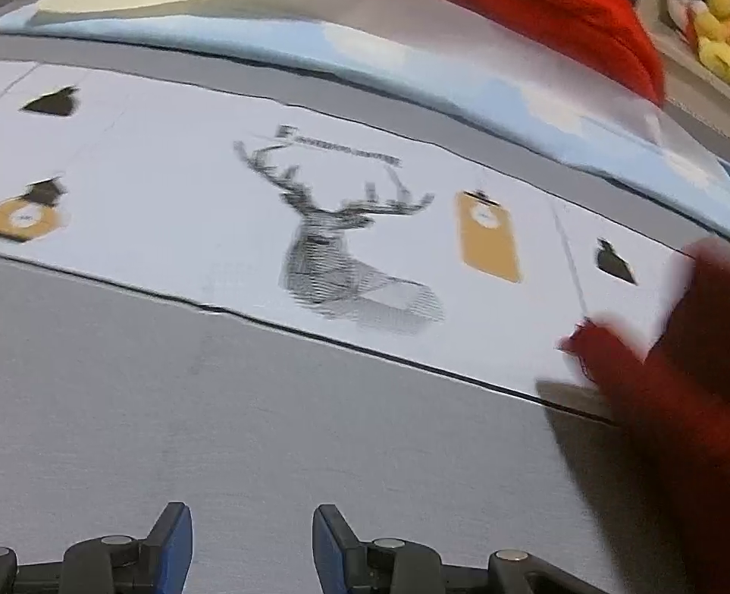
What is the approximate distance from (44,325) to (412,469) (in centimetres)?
24.8

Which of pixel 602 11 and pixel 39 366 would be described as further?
pixel 602 11

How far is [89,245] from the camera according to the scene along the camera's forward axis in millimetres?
373

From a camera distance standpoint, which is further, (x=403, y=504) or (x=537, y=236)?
(x=537, y=236)

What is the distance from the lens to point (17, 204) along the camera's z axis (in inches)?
14.97

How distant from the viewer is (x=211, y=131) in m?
0.518

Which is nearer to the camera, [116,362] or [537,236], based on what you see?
[116,362]

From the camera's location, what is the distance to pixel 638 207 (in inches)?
28.28

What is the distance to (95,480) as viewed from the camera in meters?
0.262

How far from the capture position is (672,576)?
33.4cm

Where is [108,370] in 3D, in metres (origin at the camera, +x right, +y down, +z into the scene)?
(-0.152, 0.042, 0.310)

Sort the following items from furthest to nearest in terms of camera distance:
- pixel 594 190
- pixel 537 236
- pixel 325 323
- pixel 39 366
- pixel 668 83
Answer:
pixel 668 83 > pixel 594 190 > pixel 537 236 > pixel 325 323 > pixel 39 366

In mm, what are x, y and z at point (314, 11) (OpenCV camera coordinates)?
(-51, -389, 697)

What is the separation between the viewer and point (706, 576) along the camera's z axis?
0.311 meters

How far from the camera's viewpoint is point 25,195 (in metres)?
0.391

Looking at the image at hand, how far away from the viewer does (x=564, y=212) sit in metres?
0.619

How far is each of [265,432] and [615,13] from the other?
802 mm

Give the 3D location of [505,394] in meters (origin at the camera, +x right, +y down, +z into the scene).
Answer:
(0.103, 0.067, 0.397)

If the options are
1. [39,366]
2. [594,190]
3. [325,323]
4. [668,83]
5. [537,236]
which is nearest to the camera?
[39,366]

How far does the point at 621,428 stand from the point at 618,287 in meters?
0.193

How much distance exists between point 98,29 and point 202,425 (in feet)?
1.844

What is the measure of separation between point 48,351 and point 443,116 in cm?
55.0

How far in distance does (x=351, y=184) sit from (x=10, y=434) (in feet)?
1.180
